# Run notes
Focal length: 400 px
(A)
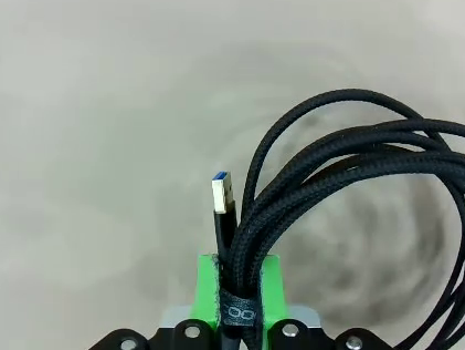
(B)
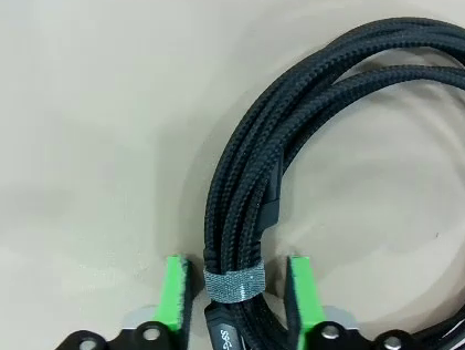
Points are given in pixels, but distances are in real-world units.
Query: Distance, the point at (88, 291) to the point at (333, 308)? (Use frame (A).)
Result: ~12.9 centimeters
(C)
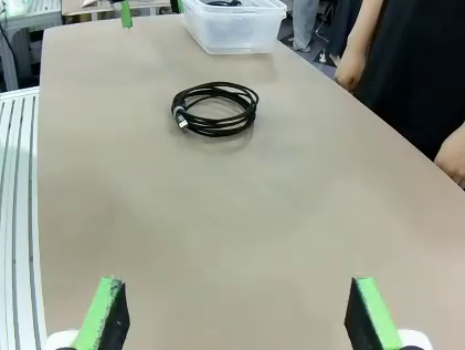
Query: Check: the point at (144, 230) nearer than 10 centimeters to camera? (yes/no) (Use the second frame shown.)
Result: no
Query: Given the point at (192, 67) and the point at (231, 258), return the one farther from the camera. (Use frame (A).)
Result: the point at (192, 67)
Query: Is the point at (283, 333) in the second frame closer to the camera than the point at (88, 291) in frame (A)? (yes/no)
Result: yes
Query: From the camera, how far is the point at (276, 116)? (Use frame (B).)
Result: ~12.4 centimeters
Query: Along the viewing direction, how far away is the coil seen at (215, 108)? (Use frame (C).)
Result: ~68.5 centimeters
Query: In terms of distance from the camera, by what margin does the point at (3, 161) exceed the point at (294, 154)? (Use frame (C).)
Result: ~16.8 centimeters
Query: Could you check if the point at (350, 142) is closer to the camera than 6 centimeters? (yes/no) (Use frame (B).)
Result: no
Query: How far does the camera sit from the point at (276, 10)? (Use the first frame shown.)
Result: ~17.5 centimeters
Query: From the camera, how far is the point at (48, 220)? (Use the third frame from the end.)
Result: ~18.9 centimeters
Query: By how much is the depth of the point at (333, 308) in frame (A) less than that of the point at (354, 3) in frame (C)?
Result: 284.0 centimeters
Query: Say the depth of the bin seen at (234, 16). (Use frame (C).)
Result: ~82.0 centimeters
